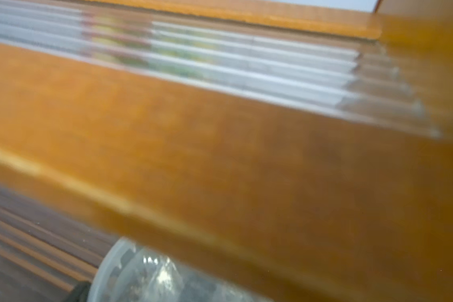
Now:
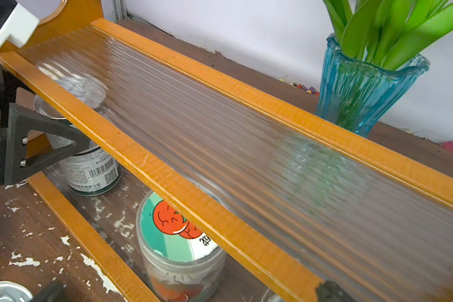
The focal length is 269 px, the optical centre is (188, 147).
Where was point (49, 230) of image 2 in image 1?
out of view
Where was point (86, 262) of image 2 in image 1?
out of view
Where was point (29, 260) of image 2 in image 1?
out of view
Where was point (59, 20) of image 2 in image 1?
out of view
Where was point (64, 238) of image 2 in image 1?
out of view
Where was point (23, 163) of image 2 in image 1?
out of view
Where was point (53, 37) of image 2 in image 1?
out of view
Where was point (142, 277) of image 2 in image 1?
out of view
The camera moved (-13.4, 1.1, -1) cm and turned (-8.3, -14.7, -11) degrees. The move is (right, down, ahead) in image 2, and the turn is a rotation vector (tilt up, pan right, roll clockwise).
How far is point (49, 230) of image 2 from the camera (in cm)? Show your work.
In image 1: out of view, so can't triangulate
Depth by eye ~ 33.2 cm
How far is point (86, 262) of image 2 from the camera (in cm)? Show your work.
In image 1: out of view, so can't triangulate
Depth by eye ~ 30.6 cm
